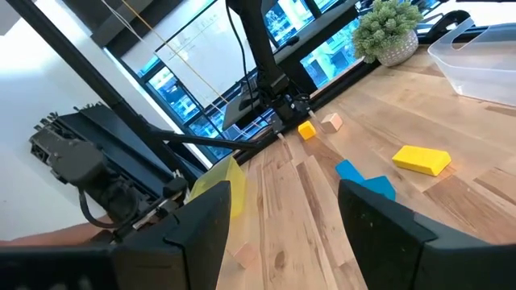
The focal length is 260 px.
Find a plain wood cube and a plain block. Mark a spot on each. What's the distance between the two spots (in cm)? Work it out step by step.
Plain wood cube: pixel (332, 121), depth ≈ 56.0 cm
Plain block: pixel (425, 160), depth ≈ 31.2 cm
Gap across the image ≈ 8.4 cm
Depth gap = 56.0 - 31.2 = 24.8 cm
Total distance = √(gap across the image² + depth gap²) = √(8.4² + 24.8²) = 26.2 cm
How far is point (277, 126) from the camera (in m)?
0.773
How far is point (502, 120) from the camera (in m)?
0.304
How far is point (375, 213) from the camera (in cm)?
7.7
